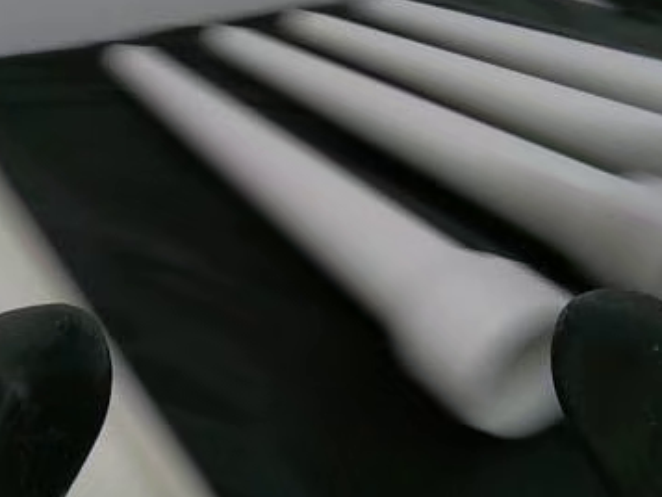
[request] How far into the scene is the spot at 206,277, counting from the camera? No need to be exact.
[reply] 0.31 m
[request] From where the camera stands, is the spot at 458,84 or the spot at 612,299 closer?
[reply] the spot at 612,299
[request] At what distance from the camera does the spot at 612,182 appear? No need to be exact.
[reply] 0.30 m
